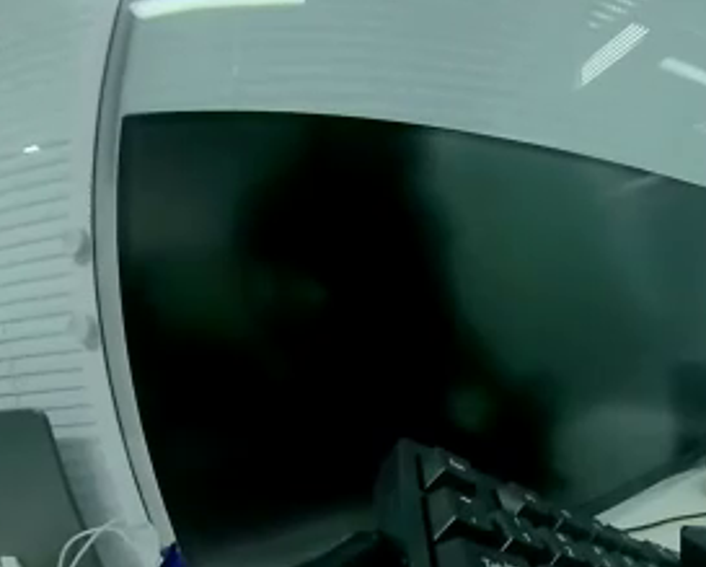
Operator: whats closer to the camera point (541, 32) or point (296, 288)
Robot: Point (296, 288).
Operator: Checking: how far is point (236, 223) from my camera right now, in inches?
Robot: 10.2 in.
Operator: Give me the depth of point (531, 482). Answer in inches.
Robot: 11.1 in.
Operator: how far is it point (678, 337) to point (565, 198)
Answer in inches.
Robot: 8.7 in.
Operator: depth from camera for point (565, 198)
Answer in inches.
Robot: 11.8 in.
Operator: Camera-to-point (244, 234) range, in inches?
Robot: 10.2 in.
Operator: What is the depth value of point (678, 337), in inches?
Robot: 12.7 in.
